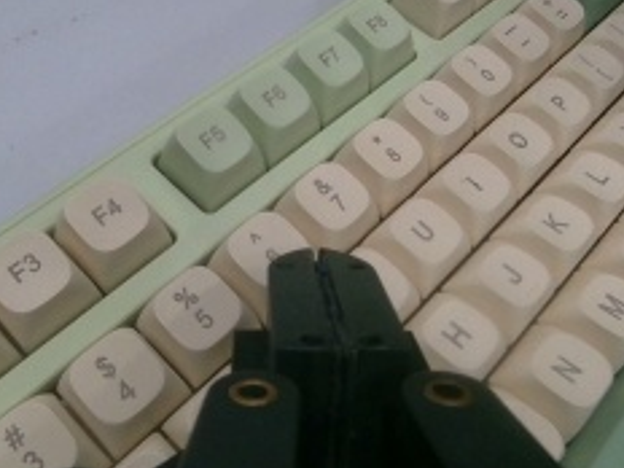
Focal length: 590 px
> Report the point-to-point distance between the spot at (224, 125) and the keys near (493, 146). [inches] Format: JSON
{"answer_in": 2.5}
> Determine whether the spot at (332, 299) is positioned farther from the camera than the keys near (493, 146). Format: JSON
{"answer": false}
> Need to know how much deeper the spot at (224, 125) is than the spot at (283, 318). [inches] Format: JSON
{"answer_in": 1.9}
